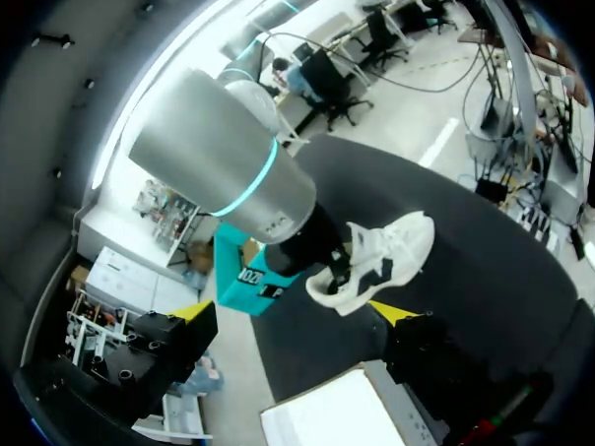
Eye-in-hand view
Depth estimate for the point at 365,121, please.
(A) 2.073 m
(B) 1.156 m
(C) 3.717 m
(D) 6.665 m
(A)
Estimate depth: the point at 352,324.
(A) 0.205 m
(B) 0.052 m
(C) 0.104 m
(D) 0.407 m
(D)
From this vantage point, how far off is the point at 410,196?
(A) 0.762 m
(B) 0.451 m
(B)
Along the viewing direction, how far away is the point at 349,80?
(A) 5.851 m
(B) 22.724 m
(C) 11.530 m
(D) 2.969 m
(D)
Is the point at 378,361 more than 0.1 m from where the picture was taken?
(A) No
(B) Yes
(B)
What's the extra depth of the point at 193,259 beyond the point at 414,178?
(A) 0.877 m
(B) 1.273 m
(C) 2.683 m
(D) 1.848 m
(C)
